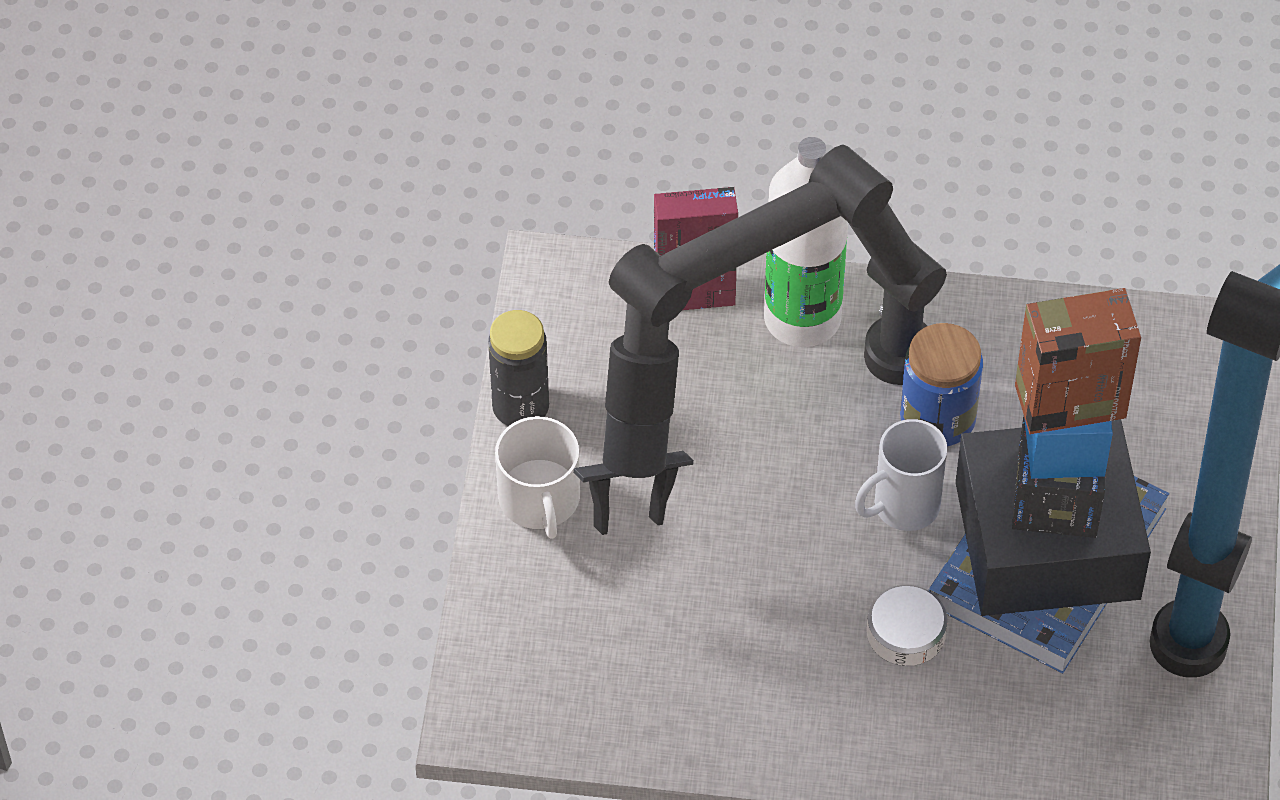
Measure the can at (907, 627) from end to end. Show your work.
Actual size ≈ 8.9 cm
Endpoints: (907, 585), (907, 665)
Size in the image = 665 - 585 = 80 px
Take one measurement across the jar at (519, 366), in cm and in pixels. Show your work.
Actual size ≈ 6.2 cm
Endpoints: (490, 368), (547, 366)
Size in the image = sqrt((547 - 490)^2 + (368 - 366)^2) = 57 px
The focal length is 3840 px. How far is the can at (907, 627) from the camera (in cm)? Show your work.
Distance from the camera = focal length * actual size / size in the image = 3840 * 8.9 / 80 = 427.2 cm
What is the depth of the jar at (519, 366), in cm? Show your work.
Distance from the camera = focal length * actual size / size in the image = 3840 * 6.2 / 57 = 417.7 cm
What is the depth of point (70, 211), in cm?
554.4
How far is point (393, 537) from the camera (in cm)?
523.5
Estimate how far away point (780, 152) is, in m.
5.600
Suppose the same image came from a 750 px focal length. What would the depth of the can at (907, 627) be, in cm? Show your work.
Distance from the camera = focal length * actual size / size in the image = 750 * 8.9 / 80 = 83.4 cm
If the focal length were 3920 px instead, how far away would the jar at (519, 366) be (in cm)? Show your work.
Distance from the camera = focal length * actual size / size in the image = 3920 * 6.2 / 57 = 426.4 cm
